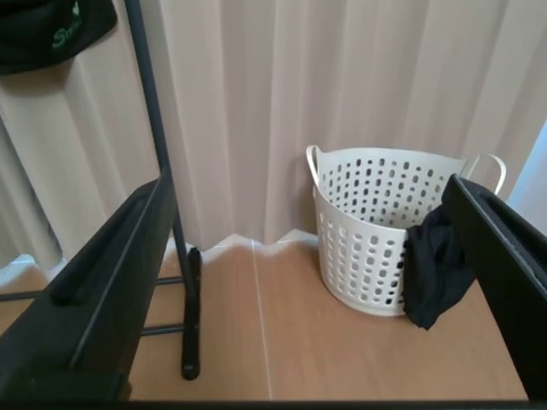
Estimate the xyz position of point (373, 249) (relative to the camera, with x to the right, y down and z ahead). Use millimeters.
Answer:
(223, 100, 818)

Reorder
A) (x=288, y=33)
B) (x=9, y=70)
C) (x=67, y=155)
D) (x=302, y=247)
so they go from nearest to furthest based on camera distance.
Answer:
(x=9, y=70) → (x=288, y=33) → (x=67, y=155) → (x=302, y=247)

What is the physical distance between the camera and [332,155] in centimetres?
101.2

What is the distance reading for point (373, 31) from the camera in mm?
837

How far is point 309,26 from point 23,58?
570 millimetres

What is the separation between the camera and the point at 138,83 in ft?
2.94

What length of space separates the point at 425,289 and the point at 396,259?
0.09 m

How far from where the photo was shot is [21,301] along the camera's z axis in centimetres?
103.0

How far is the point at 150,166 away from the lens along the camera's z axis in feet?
3.33

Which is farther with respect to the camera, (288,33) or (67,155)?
(67,155)

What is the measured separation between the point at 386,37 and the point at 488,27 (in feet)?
0.78

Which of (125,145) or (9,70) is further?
(125,145)

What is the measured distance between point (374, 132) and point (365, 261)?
0.38m

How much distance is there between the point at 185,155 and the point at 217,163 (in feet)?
0.36

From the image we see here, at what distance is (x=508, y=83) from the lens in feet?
3.06

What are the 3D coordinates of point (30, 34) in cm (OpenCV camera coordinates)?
(-42.2, -29.6, 65.5)

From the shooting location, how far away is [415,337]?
3.044ft

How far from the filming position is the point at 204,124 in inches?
37.03

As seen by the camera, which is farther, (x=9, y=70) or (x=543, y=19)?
(x=543, y=19)

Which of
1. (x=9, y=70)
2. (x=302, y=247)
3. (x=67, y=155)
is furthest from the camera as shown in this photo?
(x=302, y=247)

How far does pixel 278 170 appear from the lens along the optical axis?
3.339ft

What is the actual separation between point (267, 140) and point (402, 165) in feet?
1.35

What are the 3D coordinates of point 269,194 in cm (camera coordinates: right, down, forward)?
(-0.7, -3.1, 105.2)
